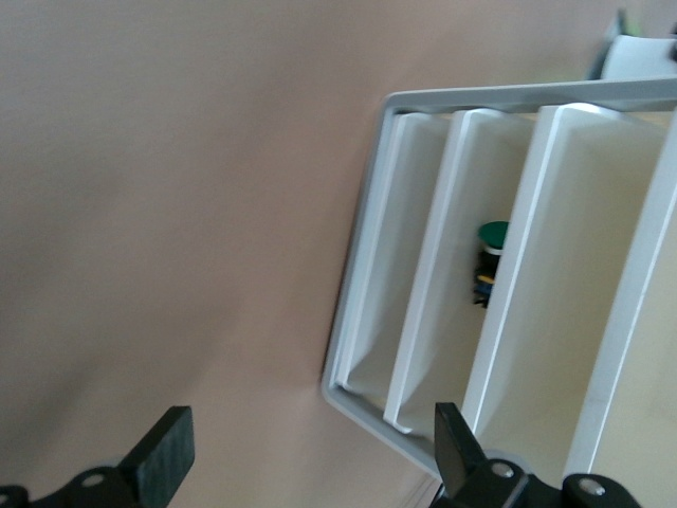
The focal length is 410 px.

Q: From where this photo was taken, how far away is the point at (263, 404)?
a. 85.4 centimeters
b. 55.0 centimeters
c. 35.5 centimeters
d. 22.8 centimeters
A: c
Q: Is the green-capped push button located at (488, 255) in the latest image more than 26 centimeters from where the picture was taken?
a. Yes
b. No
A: a
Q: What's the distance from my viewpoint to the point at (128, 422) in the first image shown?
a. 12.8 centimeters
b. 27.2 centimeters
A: b
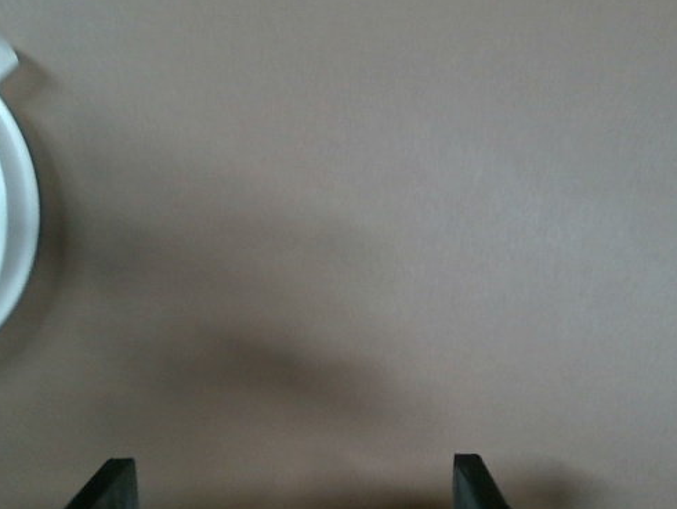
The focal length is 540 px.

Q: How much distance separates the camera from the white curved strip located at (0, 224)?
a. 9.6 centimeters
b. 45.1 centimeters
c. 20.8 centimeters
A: c
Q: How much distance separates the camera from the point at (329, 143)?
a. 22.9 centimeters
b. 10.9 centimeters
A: a
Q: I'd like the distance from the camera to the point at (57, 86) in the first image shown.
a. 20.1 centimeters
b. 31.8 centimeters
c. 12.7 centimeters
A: a
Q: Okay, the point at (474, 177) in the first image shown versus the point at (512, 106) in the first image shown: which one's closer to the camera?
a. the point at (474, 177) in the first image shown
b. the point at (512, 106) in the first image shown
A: b
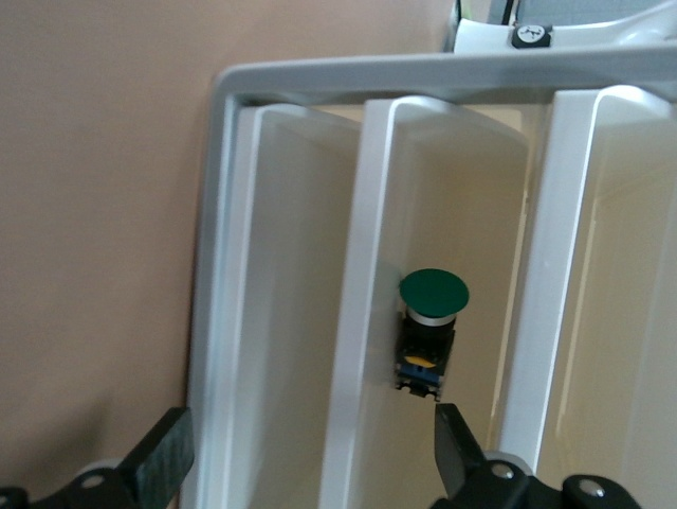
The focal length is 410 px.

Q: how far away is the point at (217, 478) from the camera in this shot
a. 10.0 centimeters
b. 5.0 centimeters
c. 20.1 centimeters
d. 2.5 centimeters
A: c
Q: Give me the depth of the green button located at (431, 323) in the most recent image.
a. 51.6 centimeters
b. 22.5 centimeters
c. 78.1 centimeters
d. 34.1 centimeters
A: b
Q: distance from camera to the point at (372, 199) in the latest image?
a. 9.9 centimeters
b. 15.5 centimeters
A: b
